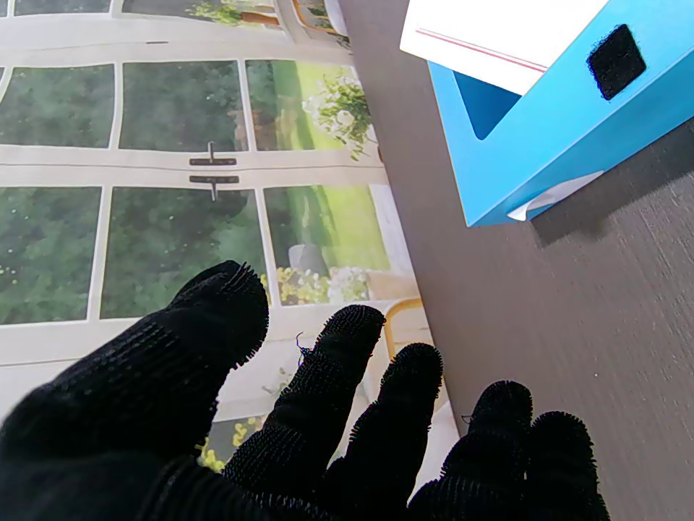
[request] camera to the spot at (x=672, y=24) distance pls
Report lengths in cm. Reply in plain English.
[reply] The camera is separated from the spot at (x=672, y=24) by 16.1 cm.
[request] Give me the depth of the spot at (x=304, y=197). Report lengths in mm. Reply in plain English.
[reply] Relative to the camera, the spot at (x=304, y=197) sits at a depth of 594 mm.
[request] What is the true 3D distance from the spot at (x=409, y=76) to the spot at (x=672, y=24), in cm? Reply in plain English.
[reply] In the real scene, the spot at (x=409, y=76) and the spot at (x=672, y=24) are separated by 40.2 cm, point to point.
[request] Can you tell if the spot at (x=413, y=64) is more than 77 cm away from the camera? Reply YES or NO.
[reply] NO.
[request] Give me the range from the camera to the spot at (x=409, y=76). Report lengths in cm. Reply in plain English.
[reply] The spot at (x=409, y=76) has a depth from the camera of 53.2 cm.
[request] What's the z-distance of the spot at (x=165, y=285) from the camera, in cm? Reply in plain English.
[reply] The spot at (x=165, y=285) sits 47.7 cm from the camera.
